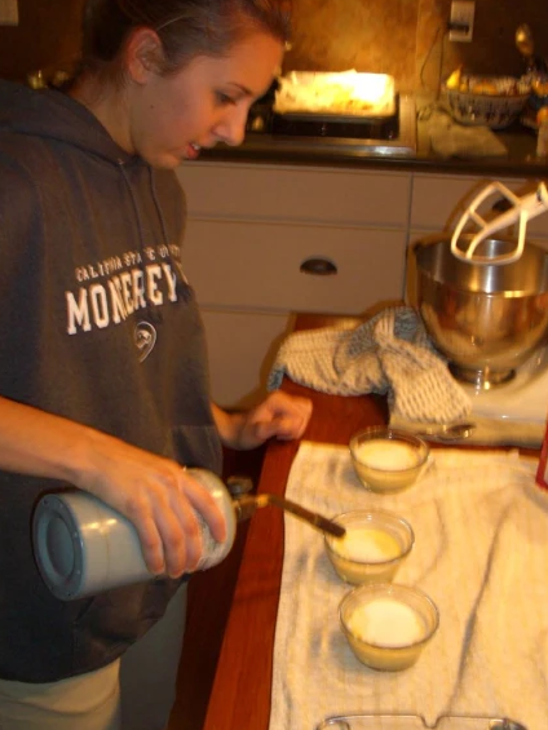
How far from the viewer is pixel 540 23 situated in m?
2.92

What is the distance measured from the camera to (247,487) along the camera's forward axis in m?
1.00

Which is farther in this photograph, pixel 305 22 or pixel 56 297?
pixel 305 22

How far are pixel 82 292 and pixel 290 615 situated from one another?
0.39m

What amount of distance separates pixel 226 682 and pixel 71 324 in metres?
0.39

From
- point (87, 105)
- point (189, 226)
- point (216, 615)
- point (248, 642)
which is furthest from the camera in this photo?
point (189, 226)

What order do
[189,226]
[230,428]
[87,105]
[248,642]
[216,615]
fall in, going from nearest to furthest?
[248,642], [87,105], [230,428], [216,615], [189,226]

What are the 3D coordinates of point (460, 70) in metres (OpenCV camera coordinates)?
(0.57, -0.91, 2.94)

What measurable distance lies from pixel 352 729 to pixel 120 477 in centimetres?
28

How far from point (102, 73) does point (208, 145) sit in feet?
0.47

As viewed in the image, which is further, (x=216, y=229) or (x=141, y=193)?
(x=216, y=229)

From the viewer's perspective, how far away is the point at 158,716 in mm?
1389

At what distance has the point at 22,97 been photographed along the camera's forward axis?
1.01 metres

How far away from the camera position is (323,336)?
148 cm

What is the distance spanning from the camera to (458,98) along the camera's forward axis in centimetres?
272

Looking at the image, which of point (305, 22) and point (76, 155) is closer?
point (76, 155)

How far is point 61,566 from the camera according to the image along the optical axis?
82cm

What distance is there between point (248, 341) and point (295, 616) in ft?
6.32

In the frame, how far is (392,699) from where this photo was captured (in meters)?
0.84

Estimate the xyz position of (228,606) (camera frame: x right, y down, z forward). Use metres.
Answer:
(-0.10, 0.54, 2.16)

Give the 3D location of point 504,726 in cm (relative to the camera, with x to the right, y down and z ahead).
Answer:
(19, 30, 81)

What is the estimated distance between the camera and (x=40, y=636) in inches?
42.0

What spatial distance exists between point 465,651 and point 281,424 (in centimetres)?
42
